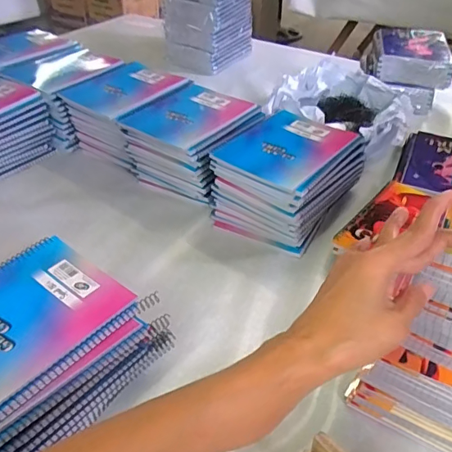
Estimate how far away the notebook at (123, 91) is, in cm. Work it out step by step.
Opposite edges: (59, 94), (187, 80)
Actual size ~ 24.3 cm
Size in the image = sqrt((187 - 59)**2 + (94 - 80)**2) = 129 px
Focal length ~ 470 px
Depth = focal length * actual size / size in the image = 470 * 24.3 / 129 = 88.5 cm
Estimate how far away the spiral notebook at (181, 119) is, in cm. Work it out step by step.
Opposite edges: (120, 123), (260, 108)
Actual size ~ 23.9 cm
Size in the image = sqrt((260 - 120)**2 + (123 - 108)**2) = 141 px
Depth = focal length * actual size / size in the image = 470 * 23.9 / 141 = 79.7 cm
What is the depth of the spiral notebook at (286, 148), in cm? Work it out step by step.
Opposite edges: (210, 158), (363, 139)
Actual size ~ 23.5 cm
Size in the image = sqrt((363 - 210)**2 + (158 - 139)**2) = 154 px
Depth = focal length * actual size / size in the image = 470 * 23.5 / 154 = 71.7 cm
